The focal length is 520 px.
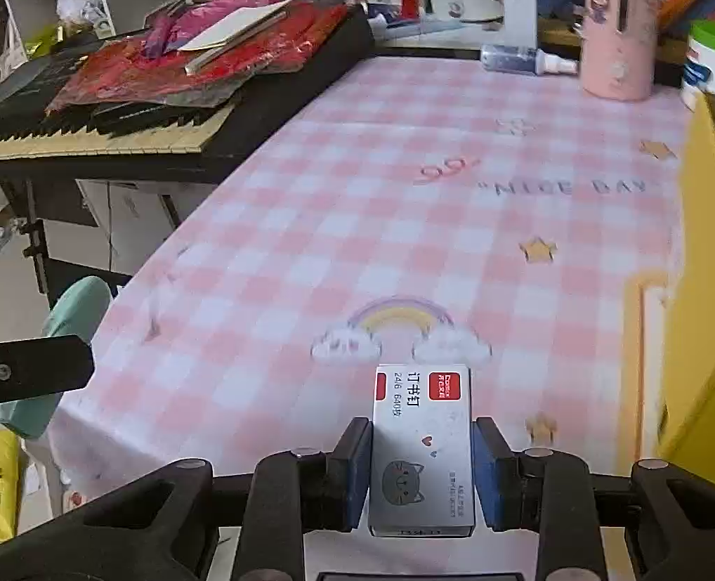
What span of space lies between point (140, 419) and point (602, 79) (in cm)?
53.9

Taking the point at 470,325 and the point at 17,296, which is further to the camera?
the point at 17,296

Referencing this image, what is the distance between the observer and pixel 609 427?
0.791 ft

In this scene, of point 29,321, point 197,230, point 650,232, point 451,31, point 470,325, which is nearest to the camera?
point 470,325

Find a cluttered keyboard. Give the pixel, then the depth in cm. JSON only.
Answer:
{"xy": [86, 134], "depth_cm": 63.4}

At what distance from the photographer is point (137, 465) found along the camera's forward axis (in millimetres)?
290

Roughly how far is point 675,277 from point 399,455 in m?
0.237

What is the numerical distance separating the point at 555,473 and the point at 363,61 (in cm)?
67.8

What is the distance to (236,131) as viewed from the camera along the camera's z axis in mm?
527

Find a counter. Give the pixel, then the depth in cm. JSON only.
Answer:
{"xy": [409, 204], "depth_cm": 40.5}

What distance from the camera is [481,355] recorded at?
29.0 centimetres

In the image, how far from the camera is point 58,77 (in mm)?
804

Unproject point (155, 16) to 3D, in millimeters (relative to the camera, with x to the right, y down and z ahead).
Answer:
(-428, -558, 916)

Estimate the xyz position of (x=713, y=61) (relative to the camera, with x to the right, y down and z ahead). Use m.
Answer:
(0.357, -0.242, 0.410)

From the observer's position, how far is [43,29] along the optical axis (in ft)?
3.344

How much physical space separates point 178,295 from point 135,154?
283 millimetres

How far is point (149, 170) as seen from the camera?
1.859 ft

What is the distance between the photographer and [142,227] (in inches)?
50.63

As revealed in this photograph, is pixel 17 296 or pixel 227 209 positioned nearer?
pixel 227 209
